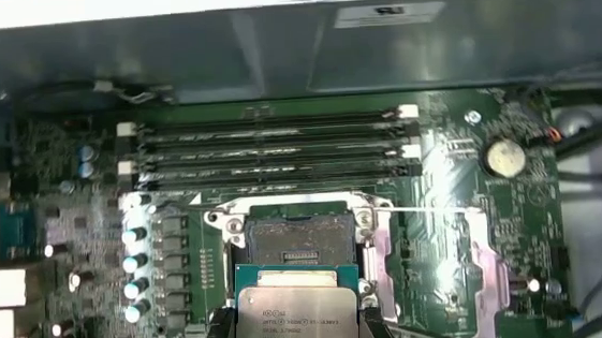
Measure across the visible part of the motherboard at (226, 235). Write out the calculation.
Actual span ≈ 29.1 cm
Endpoints: (33, 235), (562, 237)
Span in the image = √((562 − 33)² + (237 − 235)²) = 529 px
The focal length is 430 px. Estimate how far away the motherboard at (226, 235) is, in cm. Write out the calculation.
Depth = focal length × actual span ÷ span in the image = 430 × 29.1 ÷ 529 = 23.7 cm
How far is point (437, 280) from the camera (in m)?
0.228
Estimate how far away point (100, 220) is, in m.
0.236
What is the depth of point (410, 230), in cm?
23.0
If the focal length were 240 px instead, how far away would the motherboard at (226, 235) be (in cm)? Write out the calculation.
Depth = focal length × actual span ÷ span in the image = 240 × 29.1 ÷ 529 = 13.2 cm
